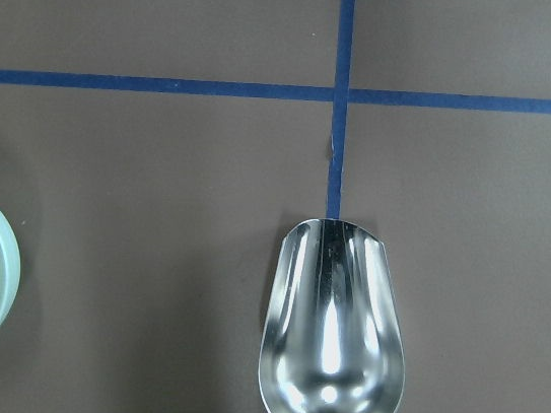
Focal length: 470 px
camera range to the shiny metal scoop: 32cm
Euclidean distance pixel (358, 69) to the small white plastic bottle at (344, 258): not in frame
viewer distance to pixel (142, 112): 33cm
